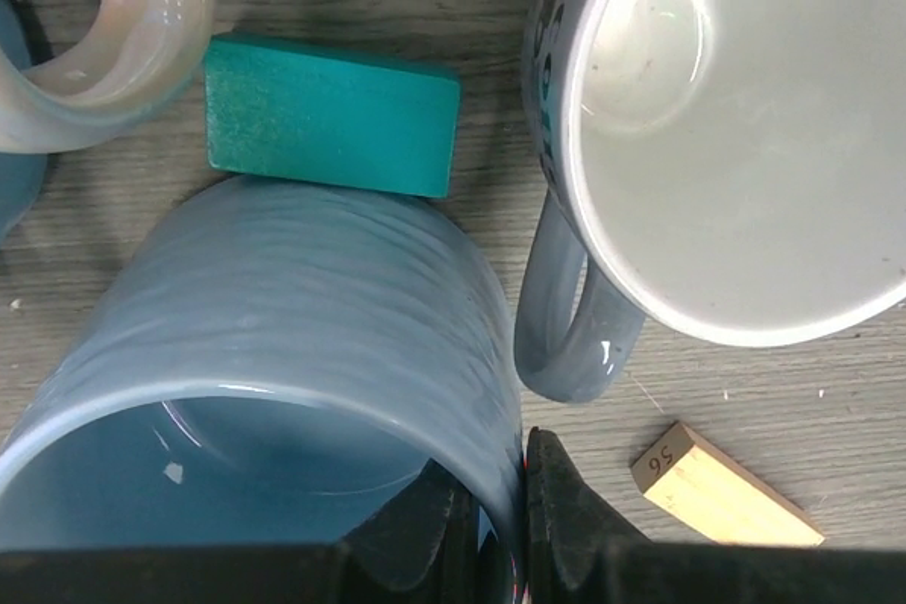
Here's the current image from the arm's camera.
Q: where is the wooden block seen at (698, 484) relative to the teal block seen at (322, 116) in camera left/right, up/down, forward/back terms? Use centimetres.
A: right 9.9, down 8.9, forward 8.0
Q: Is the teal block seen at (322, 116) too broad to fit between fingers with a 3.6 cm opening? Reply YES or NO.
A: NO
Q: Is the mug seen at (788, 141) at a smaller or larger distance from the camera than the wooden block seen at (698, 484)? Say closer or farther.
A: closer
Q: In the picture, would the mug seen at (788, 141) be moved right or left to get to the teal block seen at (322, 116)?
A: left
